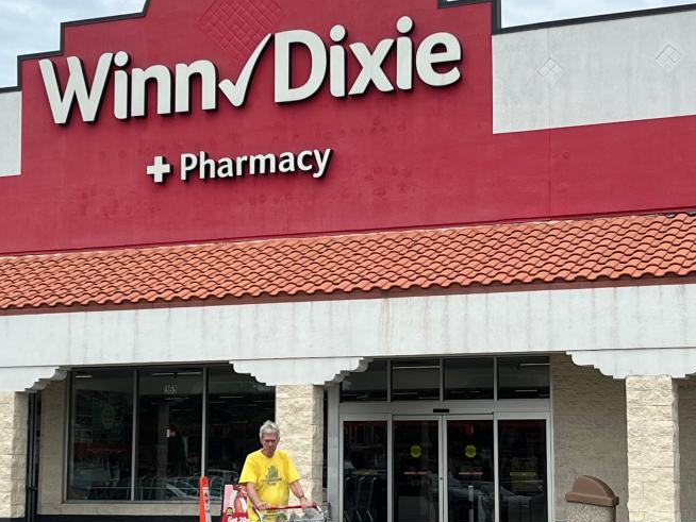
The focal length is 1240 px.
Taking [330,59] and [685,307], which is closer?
[685,307]

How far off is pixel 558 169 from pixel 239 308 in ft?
19.6

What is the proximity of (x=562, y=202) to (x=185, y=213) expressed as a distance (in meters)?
7.01

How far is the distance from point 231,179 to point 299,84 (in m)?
2.15

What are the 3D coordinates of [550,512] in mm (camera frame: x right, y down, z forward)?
(3366, 4189, 20672)

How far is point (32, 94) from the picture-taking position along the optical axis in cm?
2456

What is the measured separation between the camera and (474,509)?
21.1 metres

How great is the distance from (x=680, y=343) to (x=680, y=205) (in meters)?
3.67

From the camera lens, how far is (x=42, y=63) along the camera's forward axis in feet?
80.0

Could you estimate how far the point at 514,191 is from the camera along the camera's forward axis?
21.6 m

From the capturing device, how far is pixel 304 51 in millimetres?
22981

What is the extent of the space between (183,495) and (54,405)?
10.4 ft

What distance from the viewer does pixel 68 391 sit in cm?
2383

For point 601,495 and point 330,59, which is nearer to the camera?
point 601,495

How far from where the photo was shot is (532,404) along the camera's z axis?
20854mm

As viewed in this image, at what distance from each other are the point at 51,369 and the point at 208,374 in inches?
129

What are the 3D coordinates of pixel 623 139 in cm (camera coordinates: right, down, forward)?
(461, -203, 2108)

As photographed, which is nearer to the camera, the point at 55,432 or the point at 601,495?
the point at 601,495

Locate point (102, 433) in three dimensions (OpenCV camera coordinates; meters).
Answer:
(-4.70, 3.30, 23.63)

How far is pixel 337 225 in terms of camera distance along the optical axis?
22487 millimetres

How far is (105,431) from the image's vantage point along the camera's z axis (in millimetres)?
23630
